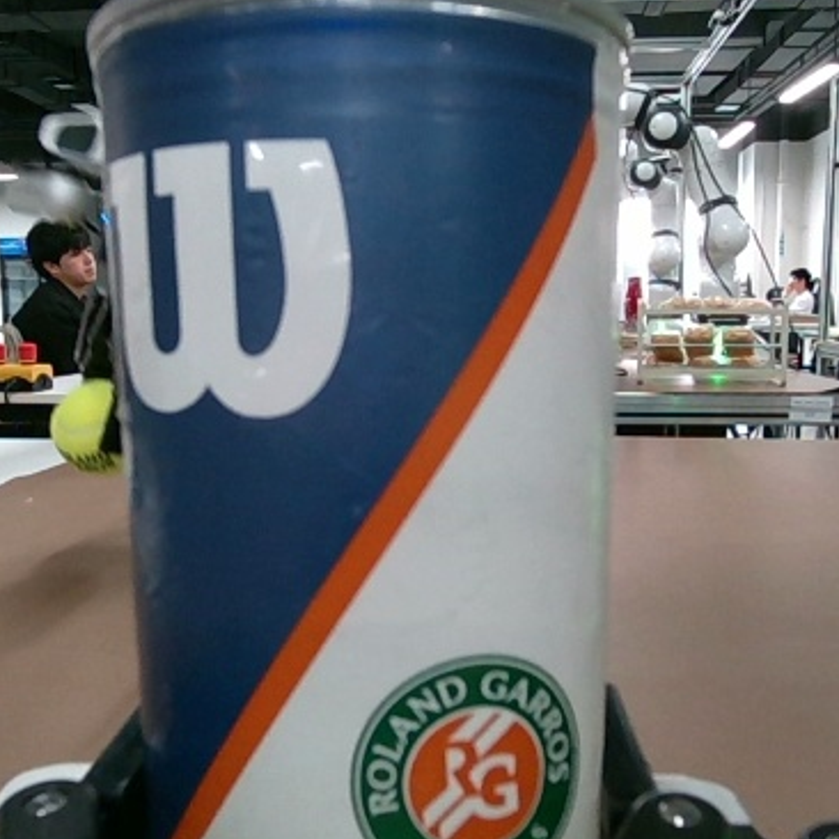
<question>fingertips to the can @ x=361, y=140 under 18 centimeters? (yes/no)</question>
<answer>Yes.</answer>
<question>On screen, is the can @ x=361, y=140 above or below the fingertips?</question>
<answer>Above.</answer>
